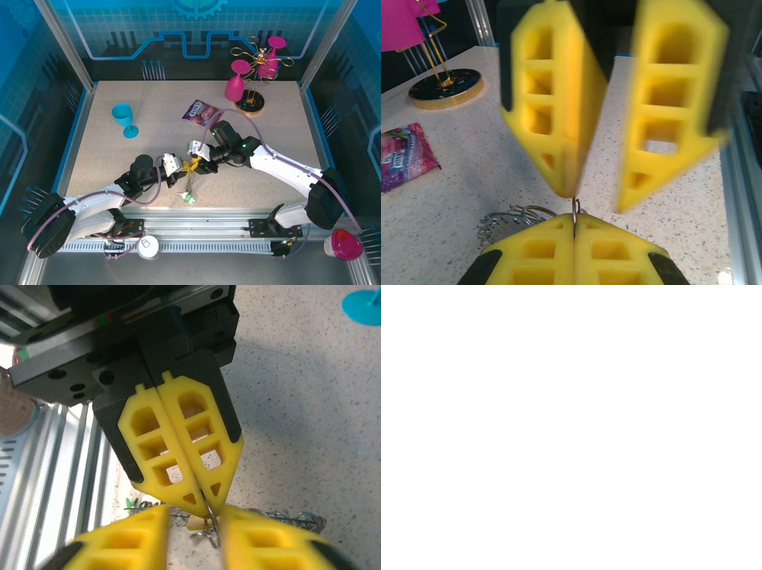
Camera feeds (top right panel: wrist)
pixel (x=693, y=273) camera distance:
8.1 inches
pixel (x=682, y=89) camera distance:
2.4 inches
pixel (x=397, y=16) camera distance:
12.0 inches
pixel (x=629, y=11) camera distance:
3.7 inches
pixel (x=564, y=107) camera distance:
2.8 inches
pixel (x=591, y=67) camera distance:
3.4 inches
